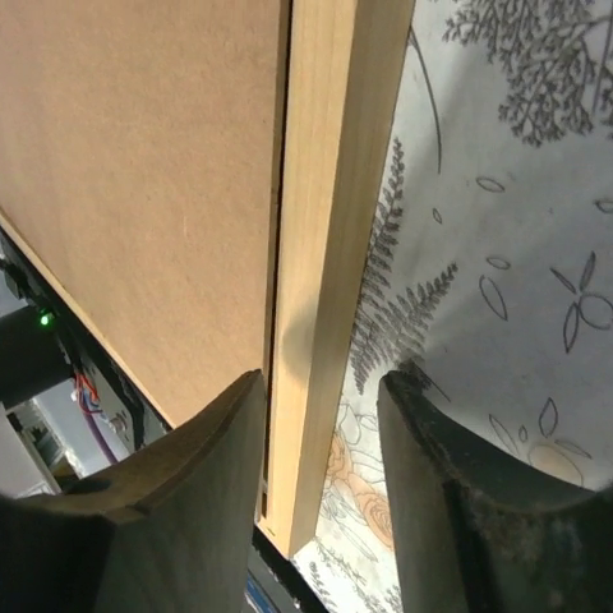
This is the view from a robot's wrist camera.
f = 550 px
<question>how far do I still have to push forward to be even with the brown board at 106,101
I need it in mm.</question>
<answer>about 96 mm</answer>
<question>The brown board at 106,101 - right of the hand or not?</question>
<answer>no</answer>
